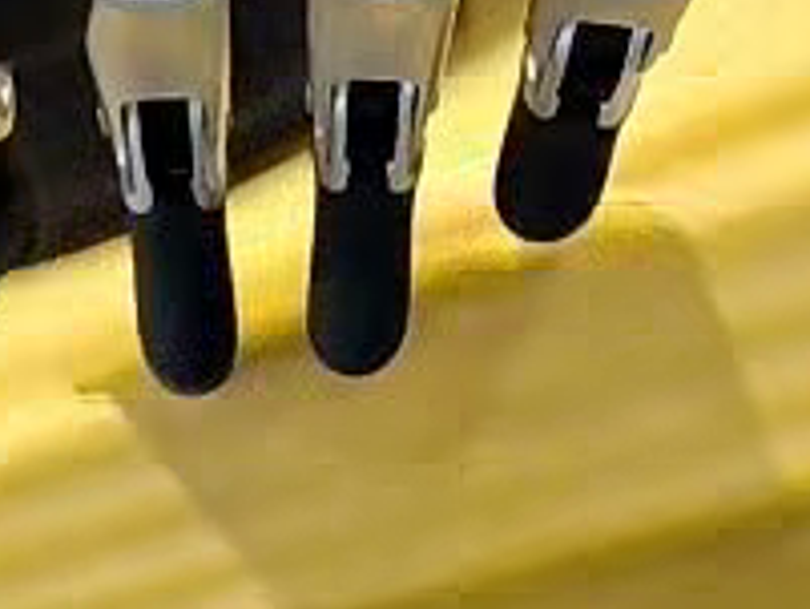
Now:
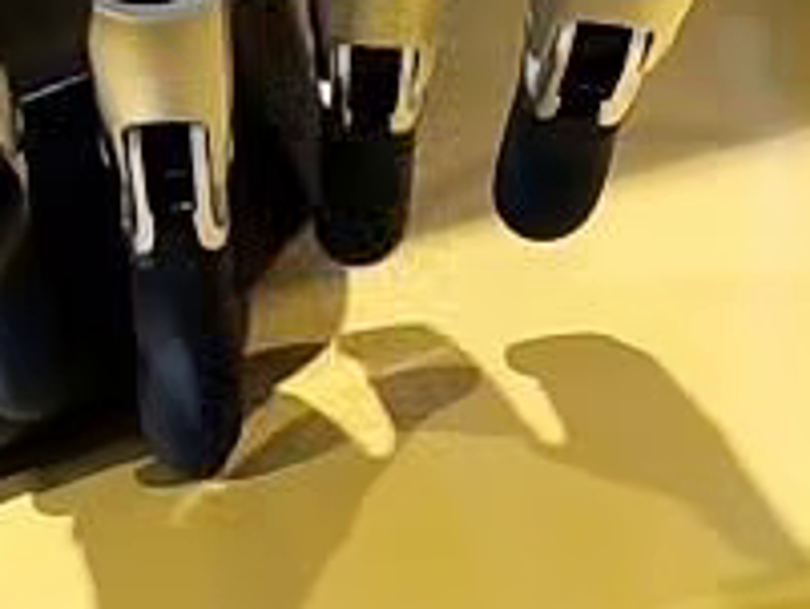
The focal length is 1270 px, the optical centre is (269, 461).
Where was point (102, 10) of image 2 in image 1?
on the gripper
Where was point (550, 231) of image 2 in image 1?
on the gripper
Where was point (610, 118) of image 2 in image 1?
on the gripper
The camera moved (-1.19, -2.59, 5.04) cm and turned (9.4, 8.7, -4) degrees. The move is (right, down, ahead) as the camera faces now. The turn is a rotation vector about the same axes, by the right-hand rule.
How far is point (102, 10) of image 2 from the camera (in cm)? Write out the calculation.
Same point in image 1: it moves with the camera, so can't triangulate
Estimated depth ≈ 13.6 cm
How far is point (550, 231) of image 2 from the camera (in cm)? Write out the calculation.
Same point in image 1: it moves with the camera, so can't triangulate
Estimated depth ≈ 16.4 cm
